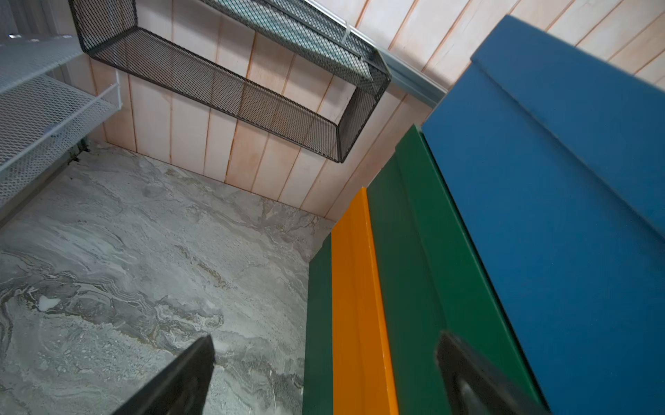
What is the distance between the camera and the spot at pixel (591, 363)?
0.114 m

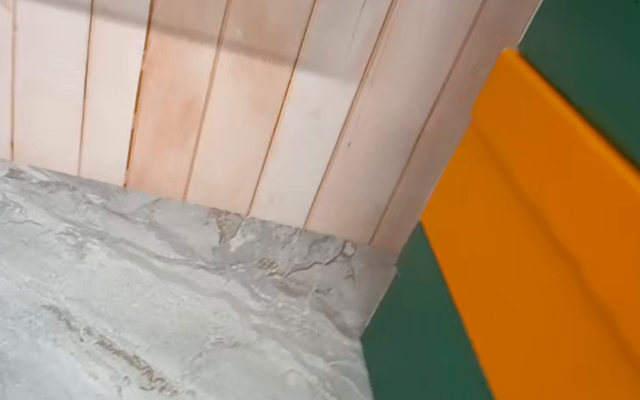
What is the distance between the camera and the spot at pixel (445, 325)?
0.363 m

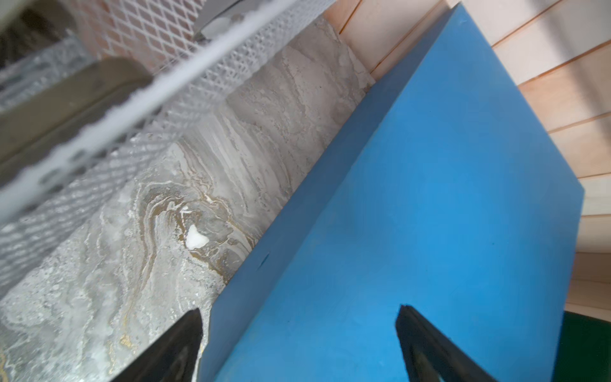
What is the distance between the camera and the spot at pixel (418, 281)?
0.141 m

